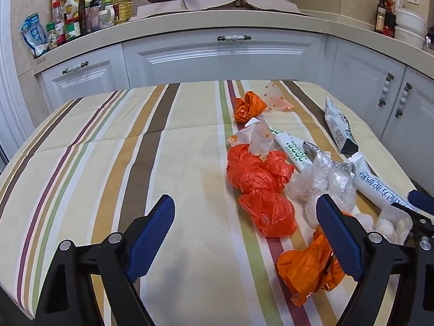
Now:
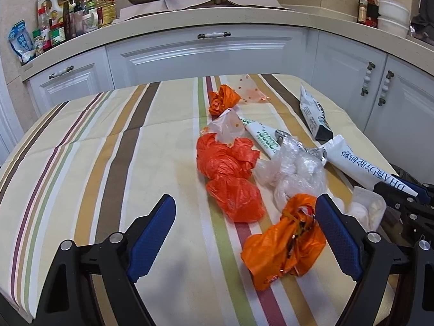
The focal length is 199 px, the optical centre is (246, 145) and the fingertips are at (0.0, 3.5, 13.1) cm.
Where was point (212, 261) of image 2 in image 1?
[242, 274]
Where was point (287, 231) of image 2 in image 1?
[327, 249]
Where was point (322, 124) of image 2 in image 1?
[349, 138]
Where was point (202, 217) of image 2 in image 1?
[233, 230]
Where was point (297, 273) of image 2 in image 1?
[327, 287]
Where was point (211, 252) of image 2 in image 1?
[242, 265]
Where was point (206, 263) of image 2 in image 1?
[237, 277]
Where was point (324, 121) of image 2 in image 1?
[350, 134]
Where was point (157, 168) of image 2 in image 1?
[182, 176]
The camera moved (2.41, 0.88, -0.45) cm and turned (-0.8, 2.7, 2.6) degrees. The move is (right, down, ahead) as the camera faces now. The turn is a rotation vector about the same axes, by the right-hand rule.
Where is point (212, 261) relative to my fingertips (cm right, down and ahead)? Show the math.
Same point in image 1: (242, 274)
Lens distortion: too large to triangulate
Depth ≈ 14.0 cm
Right of the camera ≈ -2.8 cm
Down from the camera ≈ 9.4 cm
From the fingertips = (right, down, depth) − fingertips = (-2.8, 9.4, 14.0) − (0.0, 3.5, 13.1) = (-2.8, 5.9, 0.9) cm
Would closing now pinch that exact spot? no
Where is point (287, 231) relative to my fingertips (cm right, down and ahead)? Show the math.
Same point in image 1: (327, 249)
Lens distortion: too large to triangulate
Depth ≈ 11.6 cm
Right of the camera ≈ 2.6 cm
Down from the camera ≈ 5.5 cm
From the fingertips = (right, down, depth) − fingertips = (2.6, 5.5, 11.6) − (0.0, 3.5, 13.1) = (2.6, 2.0, -1.5) cm
Would closing now pinch that exact spot? maybe
